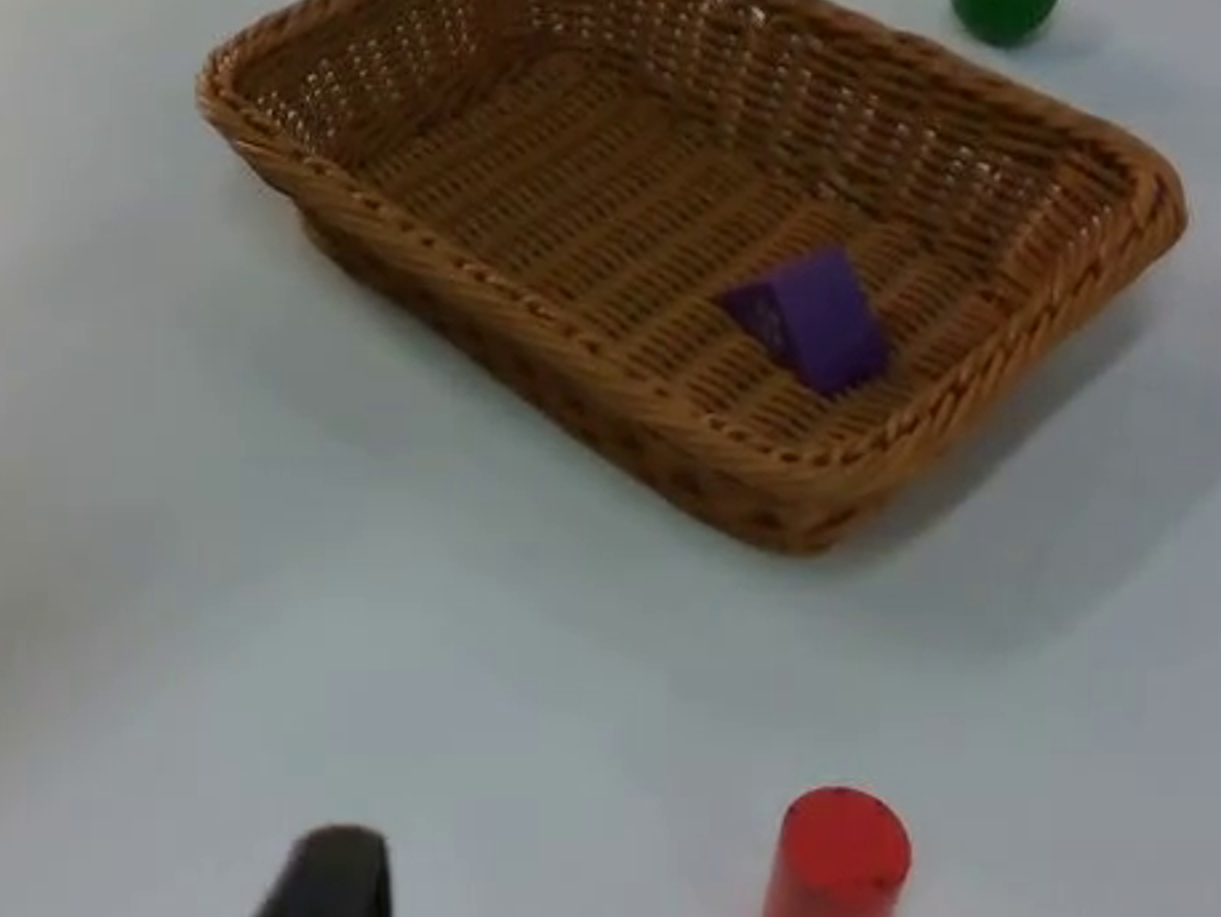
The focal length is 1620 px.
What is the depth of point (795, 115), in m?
0.602
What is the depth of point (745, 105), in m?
0.615
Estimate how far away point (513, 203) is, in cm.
60.8
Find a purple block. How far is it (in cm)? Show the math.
Location: (806, 310)
Endpoints: (779, 270), (836, 391)
Span in the image = √((836 - 779)² + (391 - 270)²) = 134 px
Real span ≈ 4.3 cm
Depth = focal length × real span / span in the image = 1620 × 4.3 / 134 = 52.0 cm
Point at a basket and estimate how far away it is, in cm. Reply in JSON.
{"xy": [555, 123], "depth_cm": 64.1}
